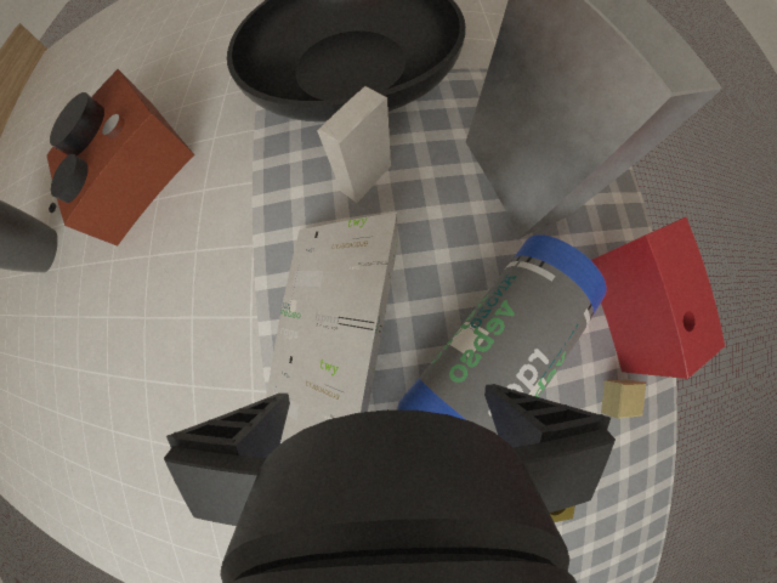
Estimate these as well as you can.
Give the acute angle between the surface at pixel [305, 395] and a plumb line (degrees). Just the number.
50
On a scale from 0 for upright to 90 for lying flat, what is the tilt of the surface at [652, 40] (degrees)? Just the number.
90
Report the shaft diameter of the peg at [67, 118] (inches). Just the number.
2
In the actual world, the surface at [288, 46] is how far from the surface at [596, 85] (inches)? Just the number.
10
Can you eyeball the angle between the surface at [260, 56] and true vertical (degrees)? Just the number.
44
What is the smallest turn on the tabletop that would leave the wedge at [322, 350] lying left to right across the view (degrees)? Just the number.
80
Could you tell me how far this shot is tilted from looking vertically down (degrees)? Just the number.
8
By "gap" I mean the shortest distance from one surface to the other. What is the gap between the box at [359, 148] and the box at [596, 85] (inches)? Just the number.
2
